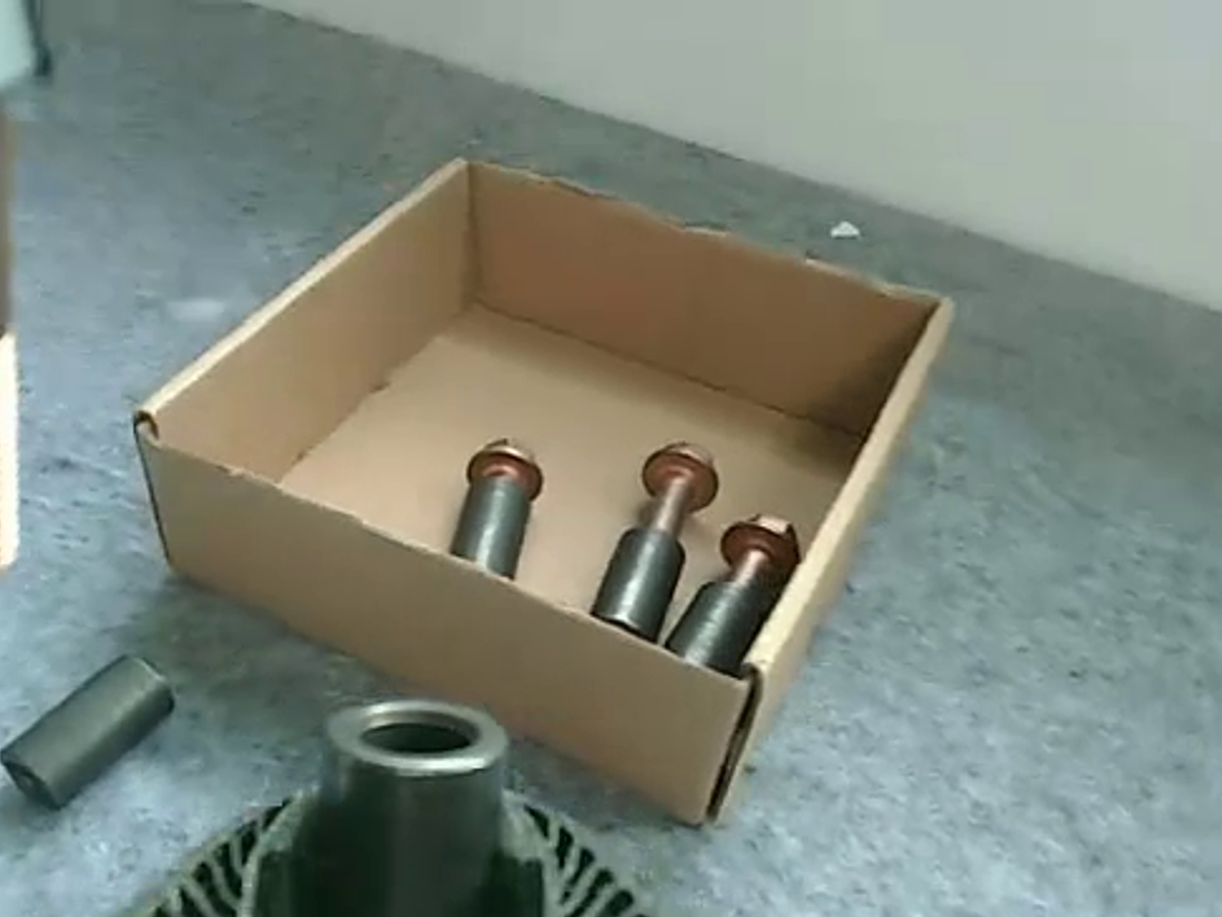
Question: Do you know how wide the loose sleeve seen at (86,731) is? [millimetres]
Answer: Best guess: 18 mm.

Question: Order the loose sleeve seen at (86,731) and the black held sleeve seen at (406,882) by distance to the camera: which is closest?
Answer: The black held sleeve.

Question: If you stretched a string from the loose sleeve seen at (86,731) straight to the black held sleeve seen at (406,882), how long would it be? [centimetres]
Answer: Close to 15.0 cm.

